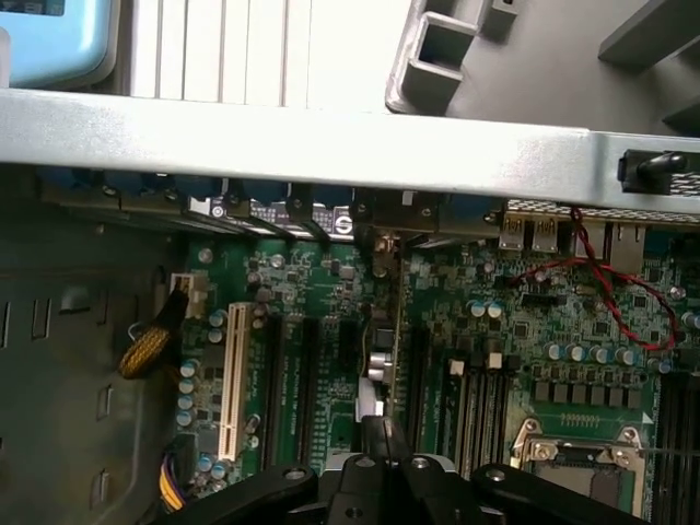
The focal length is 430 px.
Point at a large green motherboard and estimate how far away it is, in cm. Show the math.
Location: (521, 376)
Edges: (184, 362), (660, 384)
Size in pixels = sqrt((660 - 184)^2 + (384 - 362)^2) = 477 px
Physical size: about 27.0 cm
Depth = focal length * physical size / size in pixels = 430 * 27.0 / 477 = 24.3 cm
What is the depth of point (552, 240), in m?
0.229
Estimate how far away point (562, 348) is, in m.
0.238
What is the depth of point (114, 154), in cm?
9.6
